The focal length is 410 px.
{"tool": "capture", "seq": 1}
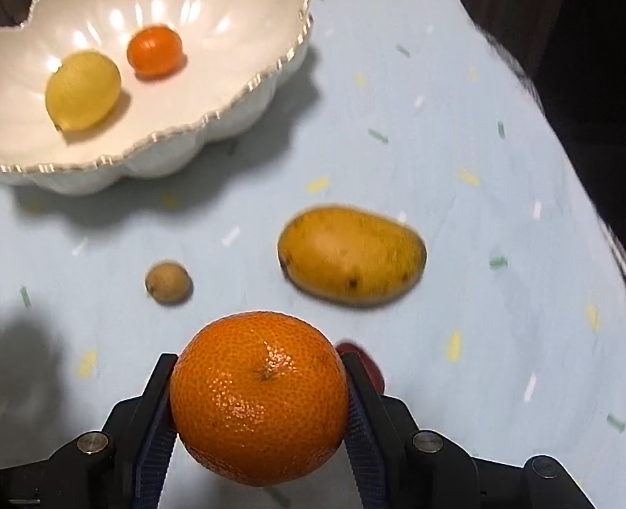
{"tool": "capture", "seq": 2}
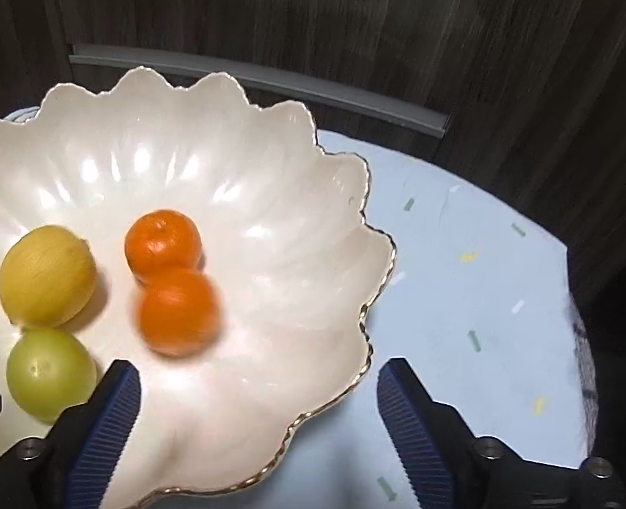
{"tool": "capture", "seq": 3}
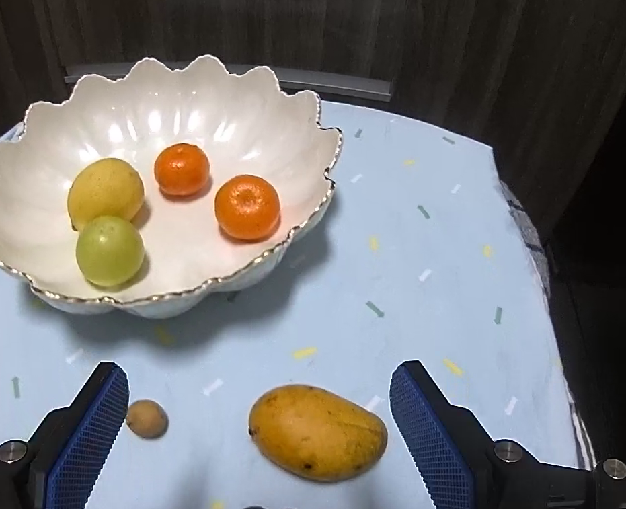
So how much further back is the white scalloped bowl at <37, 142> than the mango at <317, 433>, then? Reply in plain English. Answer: The white scalloped bowl at <37, 142> is farther by 10.5 cm.
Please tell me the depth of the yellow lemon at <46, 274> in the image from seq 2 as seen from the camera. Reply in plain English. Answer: Looks like 17.5 cm.
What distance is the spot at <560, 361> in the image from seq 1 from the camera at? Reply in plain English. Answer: That's 19.5 cm.
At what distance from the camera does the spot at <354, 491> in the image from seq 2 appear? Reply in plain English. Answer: About 19.4 cm.
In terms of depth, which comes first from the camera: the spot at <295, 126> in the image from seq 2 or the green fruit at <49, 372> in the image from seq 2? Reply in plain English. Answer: The green fruit at <49, 372> in the image from seq 2 is closest.
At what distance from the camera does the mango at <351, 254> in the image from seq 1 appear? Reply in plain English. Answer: Estimated at 19.3 cm.
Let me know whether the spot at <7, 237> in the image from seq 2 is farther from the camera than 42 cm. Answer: No
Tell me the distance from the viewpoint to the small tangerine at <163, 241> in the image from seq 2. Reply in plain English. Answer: Depth: 21.8 cm.
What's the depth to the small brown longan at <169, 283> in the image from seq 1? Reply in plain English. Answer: Roughly 20.0 cm from the viewpoint.
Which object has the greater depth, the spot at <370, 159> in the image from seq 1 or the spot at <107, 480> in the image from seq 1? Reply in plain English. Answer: The spot at <370, 159> in the image from seq 1, I'd say.
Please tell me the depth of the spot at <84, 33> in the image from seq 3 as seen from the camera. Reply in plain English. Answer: I'd say 55.3 cm.
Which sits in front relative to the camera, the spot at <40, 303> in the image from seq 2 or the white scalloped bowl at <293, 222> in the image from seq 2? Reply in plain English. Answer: The spot at <40, 303> in the image from seq 2 is the nearer one.
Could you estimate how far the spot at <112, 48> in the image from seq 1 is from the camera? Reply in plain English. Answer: Close to 32.0 cm.
